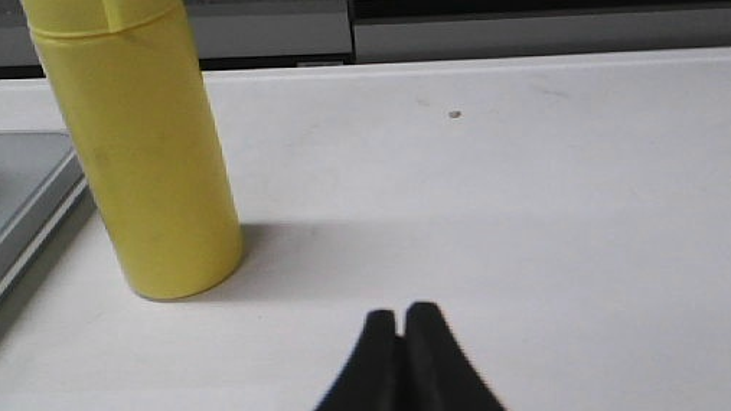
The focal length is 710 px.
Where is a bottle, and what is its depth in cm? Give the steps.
Pixel: (113, 42)
Opposite edges: (54, 91), (193, 45)
Size in the image = √((193 - 54)² + (91 - 45)²) = 146 px
Actual size ≈ 6.0 cm
Distance = focal length × actual size / size in the image = 710 × 6.0 / 146 = 29.2 cm
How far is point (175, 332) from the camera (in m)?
0.340
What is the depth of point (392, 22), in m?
0.578
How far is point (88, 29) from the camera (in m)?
0.278
